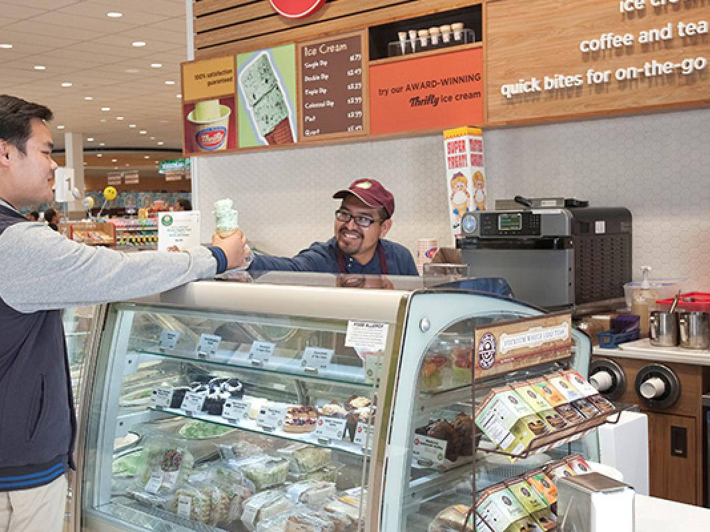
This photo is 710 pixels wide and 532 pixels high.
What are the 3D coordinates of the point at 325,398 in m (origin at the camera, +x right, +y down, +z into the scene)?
(-0.07, 0.33, 2.11)

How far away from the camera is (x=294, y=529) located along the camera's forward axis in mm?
1987

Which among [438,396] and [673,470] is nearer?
[438,396]

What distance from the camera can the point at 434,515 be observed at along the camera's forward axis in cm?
172

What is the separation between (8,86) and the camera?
472 inches

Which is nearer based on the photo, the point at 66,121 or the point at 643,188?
the point at 643,188

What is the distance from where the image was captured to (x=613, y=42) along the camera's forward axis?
13.2 ft

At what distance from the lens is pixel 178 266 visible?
1.88 metres

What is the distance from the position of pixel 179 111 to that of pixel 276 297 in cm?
1379

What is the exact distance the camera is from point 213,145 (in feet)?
18.8

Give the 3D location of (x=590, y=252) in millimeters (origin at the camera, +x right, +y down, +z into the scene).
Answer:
(1078, -63, 3956)

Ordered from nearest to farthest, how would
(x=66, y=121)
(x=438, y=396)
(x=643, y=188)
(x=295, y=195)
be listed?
1. (x=438, y=396)
2. (x=643, y=188)
3. (x=295, y=195)
4. (x=66, y=121)

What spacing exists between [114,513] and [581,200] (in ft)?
9.51

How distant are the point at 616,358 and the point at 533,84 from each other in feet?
4.72

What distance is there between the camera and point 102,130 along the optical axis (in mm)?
18224

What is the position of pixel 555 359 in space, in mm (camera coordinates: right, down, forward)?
(426, 200, 1835)

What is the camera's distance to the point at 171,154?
24316 mm

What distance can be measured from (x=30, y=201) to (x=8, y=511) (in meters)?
0.71

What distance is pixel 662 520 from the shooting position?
185 centimetres

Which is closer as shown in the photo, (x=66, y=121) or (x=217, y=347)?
(x=217, y=347)

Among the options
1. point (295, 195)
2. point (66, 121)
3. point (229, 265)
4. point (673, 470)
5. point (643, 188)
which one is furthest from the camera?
point (66, 121)

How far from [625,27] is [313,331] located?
2744mm

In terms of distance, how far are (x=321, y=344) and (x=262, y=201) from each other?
3.90 m
